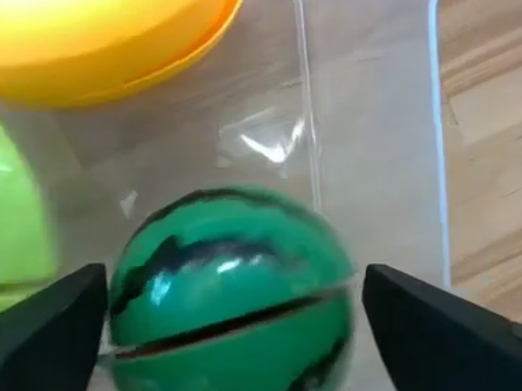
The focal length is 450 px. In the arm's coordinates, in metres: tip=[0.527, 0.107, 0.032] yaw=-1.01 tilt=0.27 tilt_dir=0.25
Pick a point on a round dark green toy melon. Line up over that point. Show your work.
Round dark green toy melon: pixel (229, 317)
Where the gripper would land: (245, 287)
Offset right in the picture ~ -0.008 m
Offset up in the picture ~ 0.001 m
Picture right, in the arm's axes = (cos(yaw), sin(yaw)) = (cos(-1.01), sin(-1.01)) = (0.532, -0.847)
Picture up, in the arm's axes = (-sin(yaw), cos(yaw)) = (0.847, 0.532)
Move = offset right * picture right + offset up * picture up = -0.008 * (0.532, -0.847) + 0.001 * (0.847, 0.532) = (-0.003, 0.007) m
Goal = tip + move = (0.527, 0.107) + (-0.003, 0.007) = (0.524, 0.114) m
Distance to move = sqrt((-0.003)**2 + 0.007**2) = 0.008 m
Lined up to begin with (within 0.02 m)? 0.008 < 0.02, so yes
